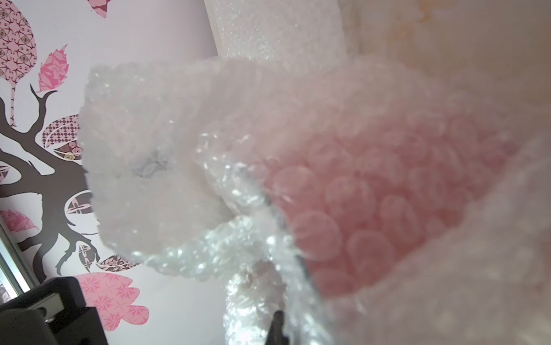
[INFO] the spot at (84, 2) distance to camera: 19.3 in
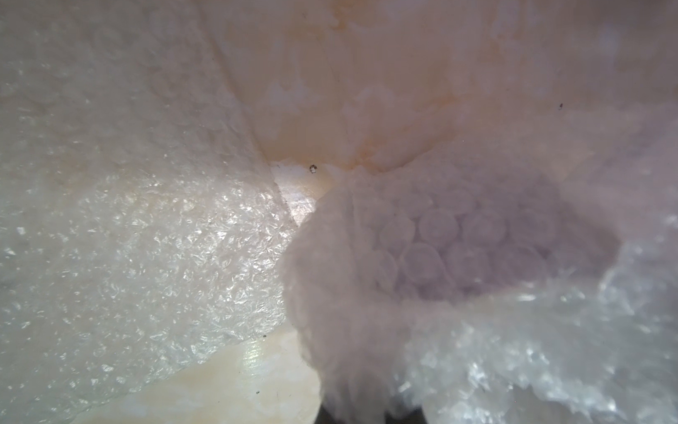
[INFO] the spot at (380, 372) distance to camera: 2.5 in
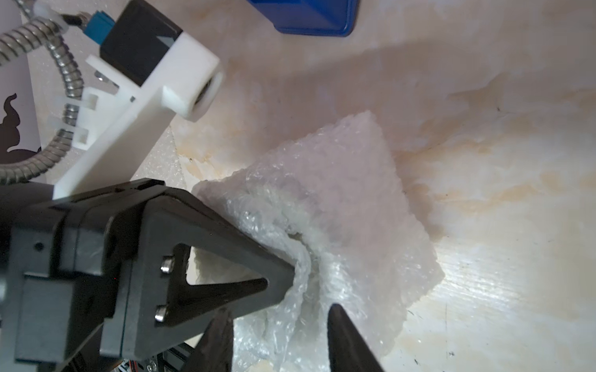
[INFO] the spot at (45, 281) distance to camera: 3.4 in
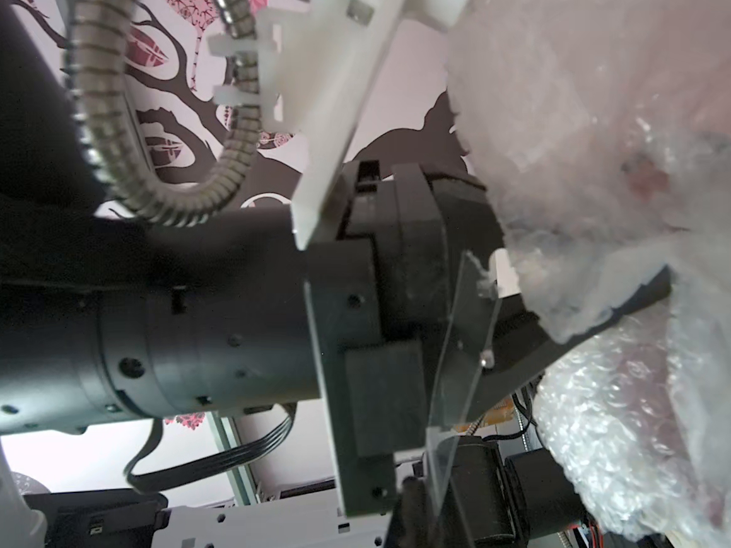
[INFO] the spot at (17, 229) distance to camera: 3.9 in
